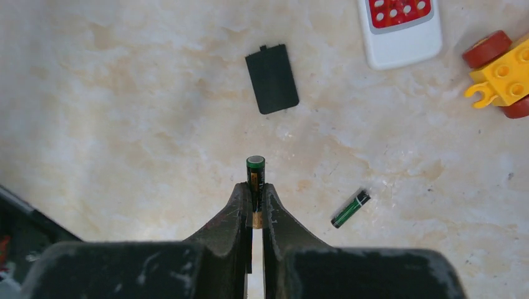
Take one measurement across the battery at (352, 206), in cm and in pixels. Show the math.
Real size: about 4.4 cm
Endpoints: (333, 226), (367, 192)
Apparent size = sqrt((367 - 333)^2 + (226 - 192)^2) = 48 px
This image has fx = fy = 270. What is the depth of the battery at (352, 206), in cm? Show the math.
Distance = focal length * real size / apparent size = 270 * 4.4 / 48 = 24.8 cm
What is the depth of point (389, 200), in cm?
24.4
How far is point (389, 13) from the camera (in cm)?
20.4
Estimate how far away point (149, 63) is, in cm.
27.7
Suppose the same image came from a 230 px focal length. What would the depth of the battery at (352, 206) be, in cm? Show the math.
Distance = focal length * real size / apparent size = 230 * 4.4 / 48 = 21.1 cm
